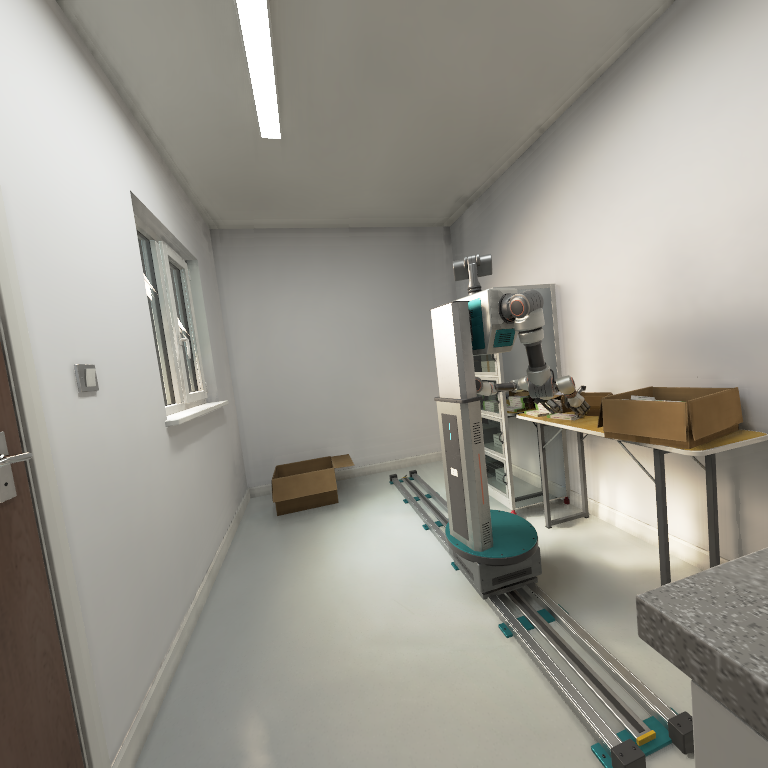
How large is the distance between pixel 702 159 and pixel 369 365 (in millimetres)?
2536

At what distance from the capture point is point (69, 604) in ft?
2.646

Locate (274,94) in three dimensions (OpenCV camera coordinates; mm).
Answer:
(-516, -1363, 1490)

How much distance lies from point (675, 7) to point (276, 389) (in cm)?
326.4

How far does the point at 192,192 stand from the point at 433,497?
2.899 metres

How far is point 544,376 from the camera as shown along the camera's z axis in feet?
4.412

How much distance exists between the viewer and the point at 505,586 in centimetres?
145.1

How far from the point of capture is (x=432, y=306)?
3.383m

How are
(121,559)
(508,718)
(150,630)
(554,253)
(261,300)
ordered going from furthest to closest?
(261,300) → (554,253) → (150,630) → (121,559) → (508,718)

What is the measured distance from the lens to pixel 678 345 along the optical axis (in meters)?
1.475

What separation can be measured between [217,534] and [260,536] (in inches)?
13.36

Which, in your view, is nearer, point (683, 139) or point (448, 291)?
point (683, 139)

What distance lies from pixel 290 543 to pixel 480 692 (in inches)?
56.24

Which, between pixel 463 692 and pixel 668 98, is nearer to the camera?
pixel 463 692

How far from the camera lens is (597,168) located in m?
1.743

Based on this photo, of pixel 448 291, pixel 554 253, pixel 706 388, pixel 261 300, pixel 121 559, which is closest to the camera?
pixel 121 559

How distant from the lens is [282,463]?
3.072 m

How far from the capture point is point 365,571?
68.94 inches

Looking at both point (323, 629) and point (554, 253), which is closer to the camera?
point (323, 629)

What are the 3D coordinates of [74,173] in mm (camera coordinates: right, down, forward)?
(-1047, -712, 1070)

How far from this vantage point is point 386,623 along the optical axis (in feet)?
4.550

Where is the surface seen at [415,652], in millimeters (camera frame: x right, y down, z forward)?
(123, 1047, 1234)

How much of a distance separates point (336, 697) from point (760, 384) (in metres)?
1.958
